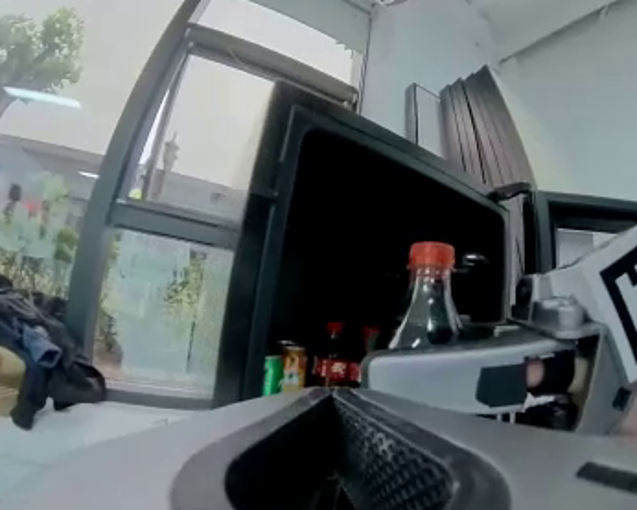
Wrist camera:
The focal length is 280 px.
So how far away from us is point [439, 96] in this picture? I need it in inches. 40.9 in
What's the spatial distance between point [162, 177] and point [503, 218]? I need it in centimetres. 106.7 cm
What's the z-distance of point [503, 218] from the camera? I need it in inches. 13.7 in
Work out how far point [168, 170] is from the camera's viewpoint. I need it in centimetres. 96.5 cm
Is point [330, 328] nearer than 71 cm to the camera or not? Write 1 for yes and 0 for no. 1
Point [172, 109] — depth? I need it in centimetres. 98.0 cm
